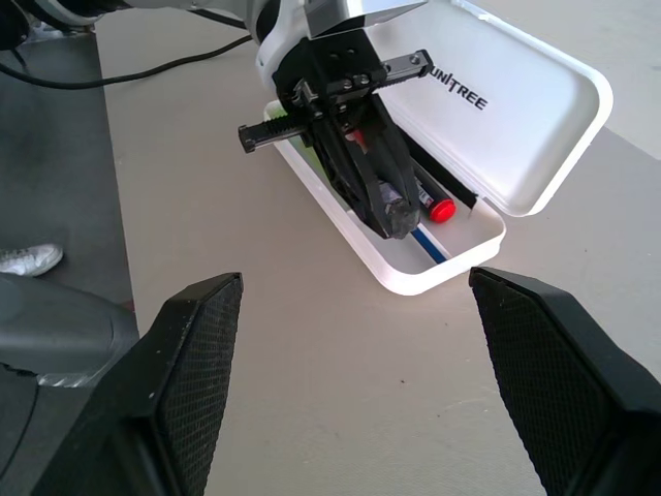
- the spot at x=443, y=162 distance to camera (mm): 308
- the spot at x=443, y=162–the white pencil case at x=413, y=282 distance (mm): 113
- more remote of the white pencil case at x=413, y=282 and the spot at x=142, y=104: spot at x=142, y=104
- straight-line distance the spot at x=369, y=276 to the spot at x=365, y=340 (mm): 45
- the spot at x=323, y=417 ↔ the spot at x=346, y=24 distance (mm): 191
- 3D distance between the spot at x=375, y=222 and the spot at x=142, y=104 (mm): 293
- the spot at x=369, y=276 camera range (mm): 268
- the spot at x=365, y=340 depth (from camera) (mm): 240
